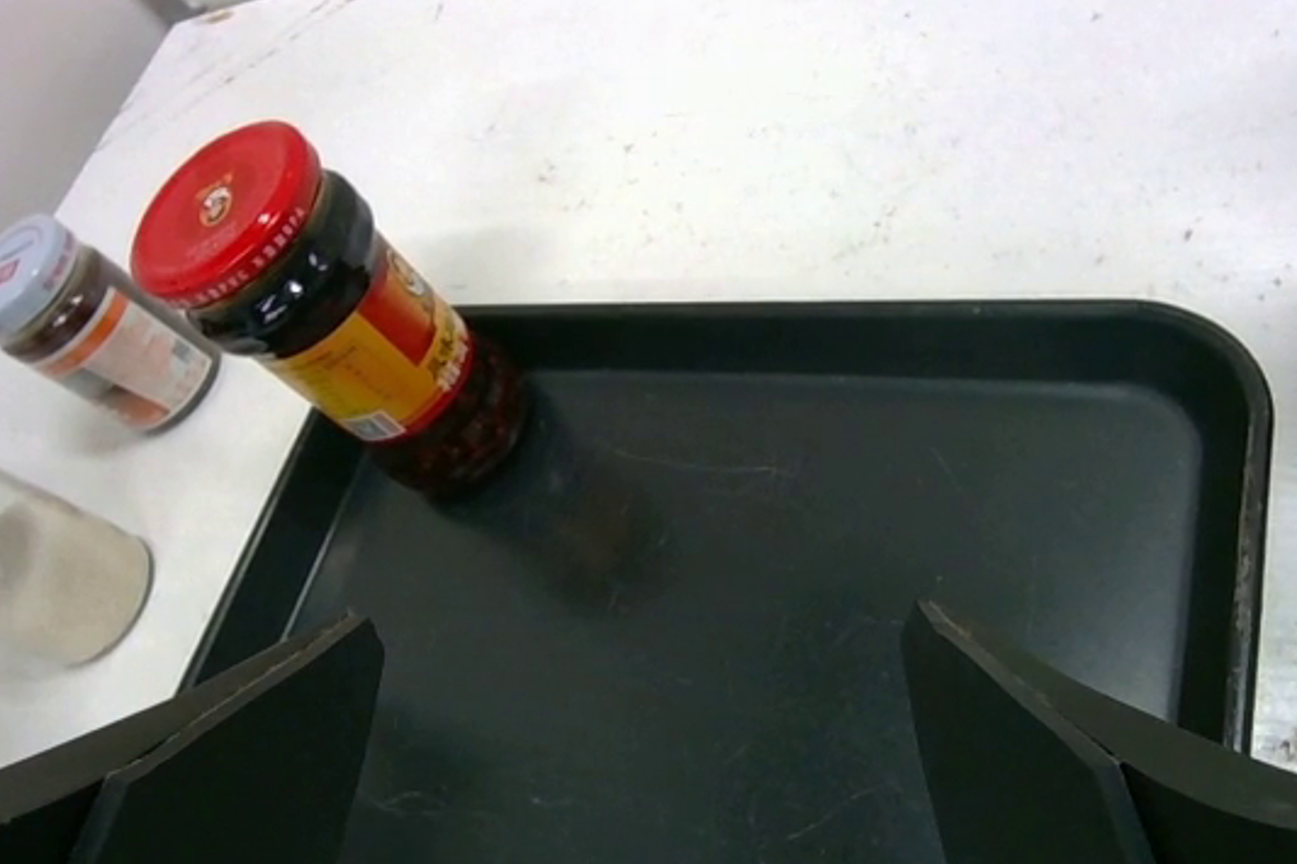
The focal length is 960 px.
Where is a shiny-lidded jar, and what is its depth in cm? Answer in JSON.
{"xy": [259, 239], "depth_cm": 26.6}
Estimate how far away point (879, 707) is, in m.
0.273
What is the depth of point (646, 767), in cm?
29.3
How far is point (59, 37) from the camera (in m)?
0.717
